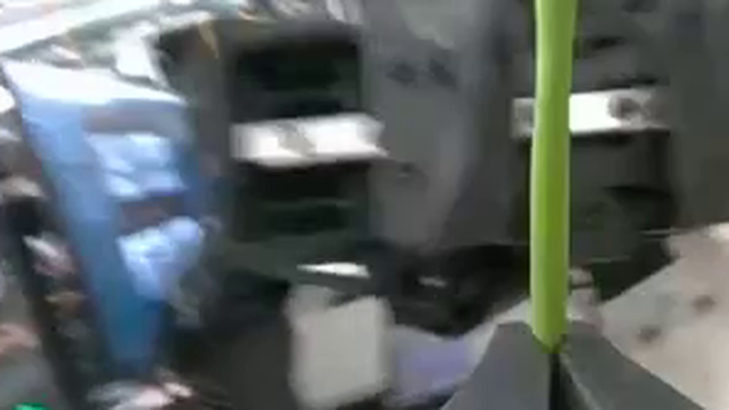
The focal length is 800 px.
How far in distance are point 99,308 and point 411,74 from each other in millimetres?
978

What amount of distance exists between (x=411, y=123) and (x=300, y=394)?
1.219ft

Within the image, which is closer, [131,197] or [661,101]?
[661,101]

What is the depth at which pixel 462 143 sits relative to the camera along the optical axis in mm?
176

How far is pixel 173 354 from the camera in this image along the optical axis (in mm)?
507

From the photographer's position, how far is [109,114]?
1308 millimetres

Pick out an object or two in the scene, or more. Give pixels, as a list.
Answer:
- thin green stem (553, 104)

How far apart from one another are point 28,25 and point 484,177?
4.770 metres

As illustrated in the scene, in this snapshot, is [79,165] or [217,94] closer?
[217,94]

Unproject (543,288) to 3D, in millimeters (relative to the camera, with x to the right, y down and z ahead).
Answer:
(23, 11, 100)

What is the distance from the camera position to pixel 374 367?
118.4cm

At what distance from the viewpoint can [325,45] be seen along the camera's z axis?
20.4 cm

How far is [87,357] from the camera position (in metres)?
1.169

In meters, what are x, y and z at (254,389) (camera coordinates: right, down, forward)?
(-0.067, 0.115, 0.506)

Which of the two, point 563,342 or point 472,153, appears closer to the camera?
point 563,342

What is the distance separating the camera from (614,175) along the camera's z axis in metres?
0.187

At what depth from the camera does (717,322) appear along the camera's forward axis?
139.51 inches

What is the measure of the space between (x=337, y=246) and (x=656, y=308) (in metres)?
4.215
